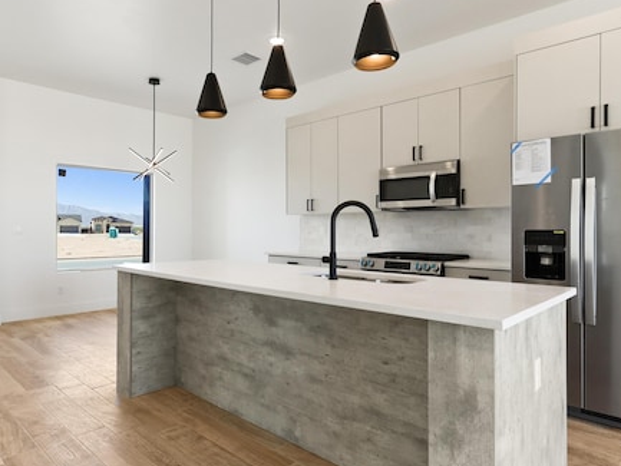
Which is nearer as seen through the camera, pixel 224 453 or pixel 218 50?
pixel 224 453

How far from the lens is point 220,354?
9.15 ft

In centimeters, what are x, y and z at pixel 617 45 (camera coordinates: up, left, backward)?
(113, -182, -292)

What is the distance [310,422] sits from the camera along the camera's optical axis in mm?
2311

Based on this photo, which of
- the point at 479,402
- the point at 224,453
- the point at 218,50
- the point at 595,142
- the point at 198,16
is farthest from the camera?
the point at 218,50

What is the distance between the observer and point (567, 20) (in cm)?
372

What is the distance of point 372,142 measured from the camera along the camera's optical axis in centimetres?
446

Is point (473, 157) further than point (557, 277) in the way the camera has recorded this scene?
Yes

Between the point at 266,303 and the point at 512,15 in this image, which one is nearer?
the point at 266,303

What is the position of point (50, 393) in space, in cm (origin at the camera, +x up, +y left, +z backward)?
(-113, 183, -290)

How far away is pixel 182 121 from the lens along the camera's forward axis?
23.0 ft

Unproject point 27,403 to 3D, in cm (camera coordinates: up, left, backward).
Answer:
(-113, 187, -271)

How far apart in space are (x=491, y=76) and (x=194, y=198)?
4.87 m

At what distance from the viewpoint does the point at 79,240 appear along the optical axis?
6.14 meters

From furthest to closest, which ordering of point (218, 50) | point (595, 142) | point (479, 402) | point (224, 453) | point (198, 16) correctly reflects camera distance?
point (218, 50)
point (198, 16)
point (595, 142)
point (224, 453)
point (479, 402)

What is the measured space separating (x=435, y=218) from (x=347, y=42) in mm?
1891

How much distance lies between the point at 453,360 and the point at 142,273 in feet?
6.19

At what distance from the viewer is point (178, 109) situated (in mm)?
6535

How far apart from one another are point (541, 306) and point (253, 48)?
12.1 ft

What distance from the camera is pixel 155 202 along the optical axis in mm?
6684

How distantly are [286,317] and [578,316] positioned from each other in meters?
1.82

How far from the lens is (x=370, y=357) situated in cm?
212

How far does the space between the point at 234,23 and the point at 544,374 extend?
11.3 ft
